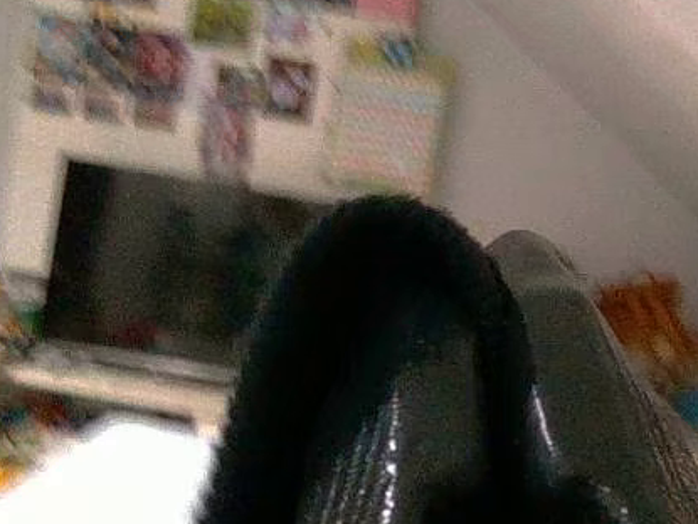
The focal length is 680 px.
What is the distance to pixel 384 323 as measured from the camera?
0.221ft

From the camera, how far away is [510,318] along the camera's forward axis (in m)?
0.07

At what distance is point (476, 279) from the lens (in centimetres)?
6.8

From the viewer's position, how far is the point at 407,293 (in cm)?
6.9

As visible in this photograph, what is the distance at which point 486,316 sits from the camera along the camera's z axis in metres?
0.07
